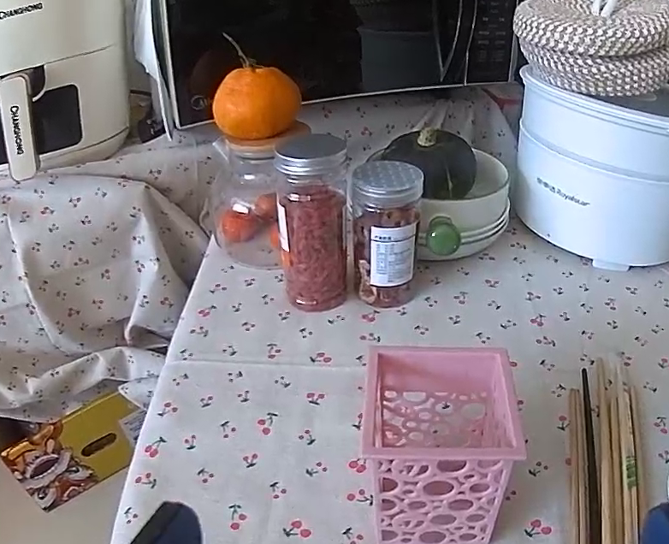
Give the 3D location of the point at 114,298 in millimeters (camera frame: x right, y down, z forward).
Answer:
(-280, 25, 627)

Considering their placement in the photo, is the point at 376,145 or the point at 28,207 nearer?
the point at 28,207

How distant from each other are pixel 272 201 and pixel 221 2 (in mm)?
230

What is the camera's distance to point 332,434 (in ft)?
1.17

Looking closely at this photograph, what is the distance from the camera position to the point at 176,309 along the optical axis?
0.64 meters

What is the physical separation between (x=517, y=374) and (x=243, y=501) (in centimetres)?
23.2

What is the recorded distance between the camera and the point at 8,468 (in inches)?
22.40

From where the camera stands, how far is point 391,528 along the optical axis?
266mm

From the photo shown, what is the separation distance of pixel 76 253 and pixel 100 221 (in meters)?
0.05

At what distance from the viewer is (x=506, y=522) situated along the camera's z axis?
0.29 m

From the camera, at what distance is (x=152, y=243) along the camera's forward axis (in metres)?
0.59

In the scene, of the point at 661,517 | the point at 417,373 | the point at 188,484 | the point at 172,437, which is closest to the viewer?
the point at 661,517

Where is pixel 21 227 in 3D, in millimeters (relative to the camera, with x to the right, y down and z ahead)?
(-363, -66, 532)

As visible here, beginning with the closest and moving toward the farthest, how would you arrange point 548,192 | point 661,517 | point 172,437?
point 661,517
point 172,437
point 548,192

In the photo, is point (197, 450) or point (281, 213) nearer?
point (197, 450)

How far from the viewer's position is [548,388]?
0.38 m

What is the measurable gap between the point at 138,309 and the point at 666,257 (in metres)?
0.62

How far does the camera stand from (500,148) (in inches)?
30.10

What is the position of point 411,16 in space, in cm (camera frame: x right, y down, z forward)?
(8.1, -31.8, 59.2)

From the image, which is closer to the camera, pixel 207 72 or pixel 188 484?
pixel 188 484

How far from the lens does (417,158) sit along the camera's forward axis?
1.655 ft

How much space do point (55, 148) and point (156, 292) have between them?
0.22 meters

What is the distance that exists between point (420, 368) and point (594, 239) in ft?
1.03
